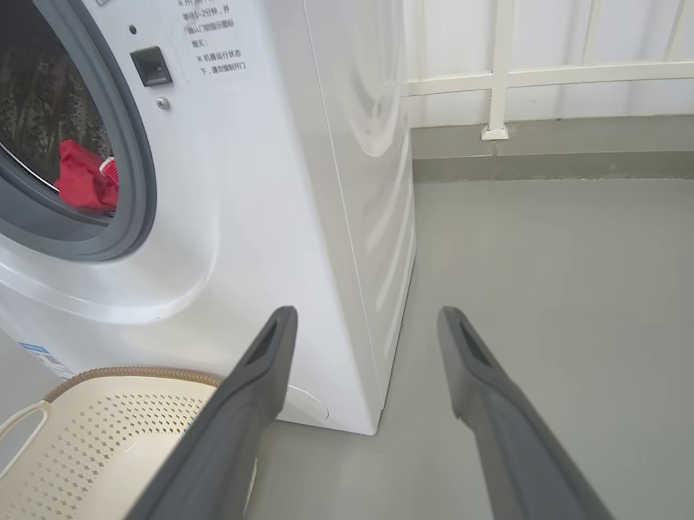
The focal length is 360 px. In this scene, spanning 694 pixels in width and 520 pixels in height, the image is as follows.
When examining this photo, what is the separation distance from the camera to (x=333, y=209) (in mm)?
263

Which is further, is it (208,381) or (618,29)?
(618,29)

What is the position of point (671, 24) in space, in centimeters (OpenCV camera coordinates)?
(72.3, -52.7, 73.2)

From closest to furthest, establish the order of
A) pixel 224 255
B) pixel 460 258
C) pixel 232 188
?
pixel 232 188 → pixel 224 255 → pixel 460 258

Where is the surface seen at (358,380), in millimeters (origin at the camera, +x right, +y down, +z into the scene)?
(11, 123, 362)

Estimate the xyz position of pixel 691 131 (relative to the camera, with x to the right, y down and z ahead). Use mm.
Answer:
(838, -315, 811)

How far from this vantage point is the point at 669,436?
15.35 inches

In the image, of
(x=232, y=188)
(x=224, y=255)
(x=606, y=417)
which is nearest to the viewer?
(x=232, y=188)

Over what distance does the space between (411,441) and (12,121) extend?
643mm

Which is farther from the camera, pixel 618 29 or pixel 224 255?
pixel 618 29

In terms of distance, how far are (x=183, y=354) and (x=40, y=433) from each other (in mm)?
212

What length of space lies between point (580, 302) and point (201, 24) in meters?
0.626

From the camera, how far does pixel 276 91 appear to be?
7.53 inches

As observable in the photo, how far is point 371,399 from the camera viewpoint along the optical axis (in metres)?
0.411

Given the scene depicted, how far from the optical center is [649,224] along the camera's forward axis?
677mm

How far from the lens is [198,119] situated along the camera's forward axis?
0.224 m

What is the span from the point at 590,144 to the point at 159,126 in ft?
3.131

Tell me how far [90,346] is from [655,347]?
0.787m

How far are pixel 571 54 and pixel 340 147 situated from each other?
0.874 metres

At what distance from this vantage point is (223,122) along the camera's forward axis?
0.211m

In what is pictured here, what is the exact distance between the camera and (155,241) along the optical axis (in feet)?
1.092

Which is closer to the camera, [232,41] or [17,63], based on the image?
[232,41]

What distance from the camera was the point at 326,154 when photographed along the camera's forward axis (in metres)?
0.247
